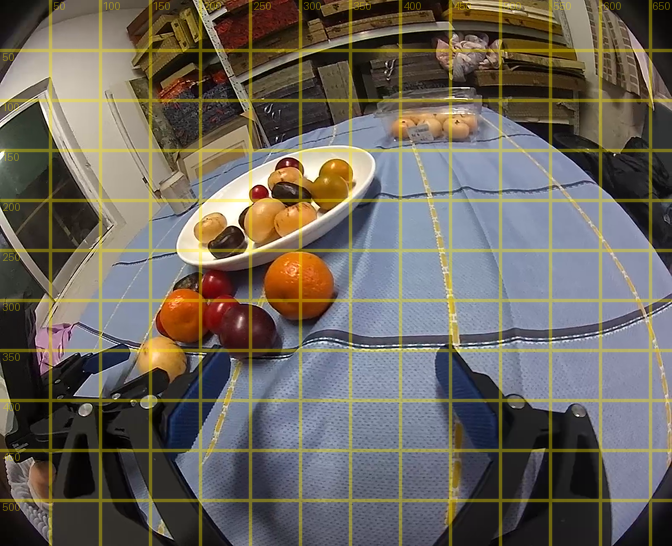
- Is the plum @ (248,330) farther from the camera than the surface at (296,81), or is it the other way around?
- The more distant is the surface at (296,81).
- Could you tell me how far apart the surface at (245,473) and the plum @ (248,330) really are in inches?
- Looks like 3.7 in.
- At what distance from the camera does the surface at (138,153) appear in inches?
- Close to 44.3 in.
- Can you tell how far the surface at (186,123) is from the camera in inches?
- 50.7 in from the camera.
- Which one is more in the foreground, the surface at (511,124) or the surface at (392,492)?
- I'd say the surface at (392,492).
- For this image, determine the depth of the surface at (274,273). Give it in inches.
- Estimated at 6.7 in.
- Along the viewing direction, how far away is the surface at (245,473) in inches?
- Approximately 4.5 in.
